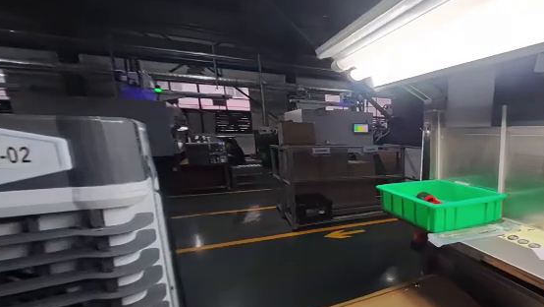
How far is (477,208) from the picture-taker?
0.488 meters

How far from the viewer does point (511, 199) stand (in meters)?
0.494

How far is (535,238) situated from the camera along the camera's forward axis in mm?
381

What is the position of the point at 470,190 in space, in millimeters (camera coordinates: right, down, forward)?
(391, 98, 593)

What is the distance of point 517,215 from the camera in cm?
48.6

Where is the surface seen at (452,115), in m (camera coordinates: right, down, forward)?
(0.386, -0.128, 0.672)

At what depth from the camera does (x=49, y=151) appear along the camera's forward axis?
60.8cm

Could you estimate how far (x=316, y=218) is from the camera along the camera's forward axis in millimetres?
3946

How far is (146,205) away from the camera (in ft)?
2.329

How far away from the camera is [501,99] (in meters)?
0.529

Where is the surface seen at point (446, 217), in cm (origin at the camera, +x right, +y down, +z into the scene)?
(26.9, 14.0, 48.1)

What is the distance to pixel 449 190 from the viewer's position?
671 millimetres
